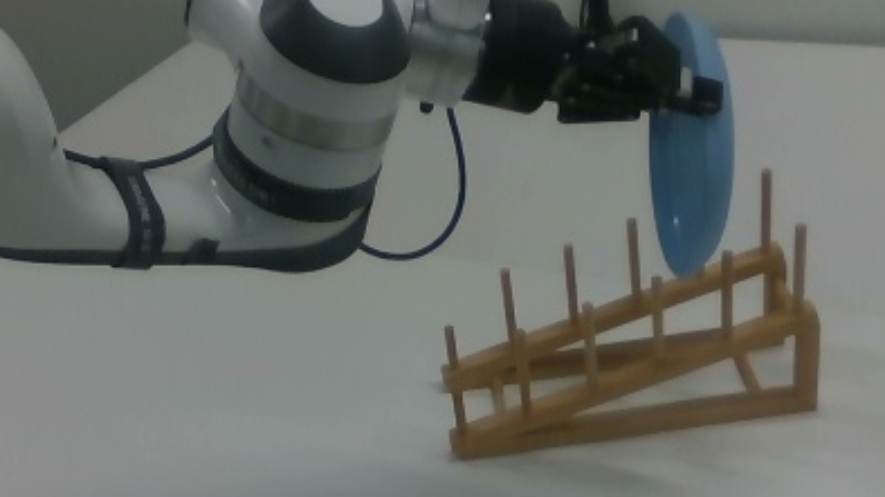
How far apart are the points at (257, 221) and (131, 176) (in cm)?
7.7
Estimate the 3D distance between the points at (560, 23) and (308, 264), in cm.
22.5
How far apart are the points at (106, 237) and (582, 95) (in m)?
0.345
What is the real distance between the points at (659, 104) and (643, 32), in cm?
8.1
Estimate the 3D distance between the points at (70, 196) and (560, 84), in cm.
35.5
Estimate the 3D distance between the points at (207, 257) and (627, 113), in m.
0.322
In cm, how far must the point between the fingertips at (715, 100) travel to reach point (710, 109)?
1.5
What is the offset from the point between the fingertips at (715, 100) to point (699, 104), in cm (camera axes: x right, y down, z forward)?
-1.4, 0.5, -1.4
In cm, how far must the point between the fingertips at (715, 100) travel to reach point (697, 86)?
2.7
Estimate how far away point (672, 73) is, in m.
0.891
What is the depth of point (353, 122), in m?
0.767
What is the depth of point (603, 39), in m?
0.871
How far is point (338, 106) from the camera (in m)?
0.756
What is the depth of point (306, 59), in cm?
74.4
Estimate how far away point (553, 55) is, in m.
0.866
